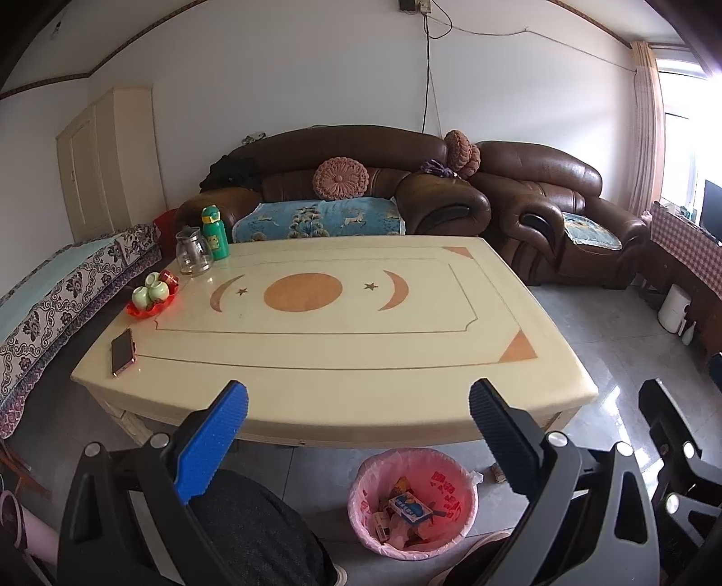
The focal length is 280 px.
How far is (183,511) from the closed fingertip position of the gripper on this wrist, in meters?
0.098

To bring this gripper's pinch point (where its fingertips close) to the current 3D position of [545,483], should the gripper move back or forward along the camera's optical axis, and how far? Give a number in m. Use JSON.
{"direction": "back", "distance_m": 0.079}

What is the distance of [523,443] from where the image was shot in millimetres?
72

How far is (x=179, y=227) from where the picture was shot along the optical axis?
1.434 meters

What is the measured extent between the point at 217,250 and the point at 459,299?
830 mm

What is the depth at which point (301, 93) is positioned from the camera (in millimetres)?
1678

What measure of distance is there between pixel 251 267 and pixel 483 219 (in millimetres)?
1157

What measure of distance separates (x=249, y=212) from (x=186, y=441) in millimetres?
1765

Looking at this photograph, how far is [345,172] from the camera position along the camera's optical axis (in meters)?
1.656

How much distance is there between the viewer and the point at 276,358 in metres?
0.522

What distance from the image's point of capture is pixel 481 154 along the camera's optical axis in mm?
1715

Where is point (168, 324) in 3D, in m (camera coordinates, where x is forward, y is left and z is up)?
(0.617, 0.511, -0.055)

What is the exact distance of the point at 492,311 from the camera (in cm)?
62.1

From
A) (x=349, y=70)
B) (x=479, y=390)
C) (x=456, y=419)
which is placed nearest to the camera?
(x=479, y=390)

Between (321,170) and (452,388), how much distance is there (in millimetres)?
1648

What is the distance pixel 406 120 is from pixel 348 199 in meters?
0.899

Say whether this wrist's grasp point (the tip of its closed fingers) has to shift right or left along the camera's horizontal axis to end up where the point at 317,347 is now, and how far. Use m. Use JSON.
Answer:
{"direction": "left", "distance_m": 0.081}

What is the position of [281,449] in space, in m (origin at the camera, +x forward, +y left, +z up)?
(0.800, 0.253, -0.479)

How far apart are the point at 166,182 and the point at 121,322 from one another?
229.0 cm

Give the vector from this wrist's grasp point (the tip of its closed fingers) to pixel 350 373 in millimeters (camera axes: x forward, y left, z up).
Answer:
(357, 13, -90)

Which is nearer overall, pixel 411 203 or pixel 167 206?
pixel 411 203

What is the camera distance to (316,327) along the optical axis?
0.599m

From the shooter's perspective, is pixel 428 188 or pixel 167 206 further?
pixel 167 206

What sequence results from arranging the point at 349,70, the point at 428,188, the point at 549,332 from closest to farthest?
the point at 549,332
the point at 428,188
the point at 349,70

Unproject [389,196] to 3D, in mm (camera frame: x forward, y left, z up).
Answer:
(1725, -207, 709)

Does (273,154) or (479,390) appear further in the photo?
(273,154)

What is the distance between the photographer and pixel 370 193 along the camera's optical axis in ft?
5.733
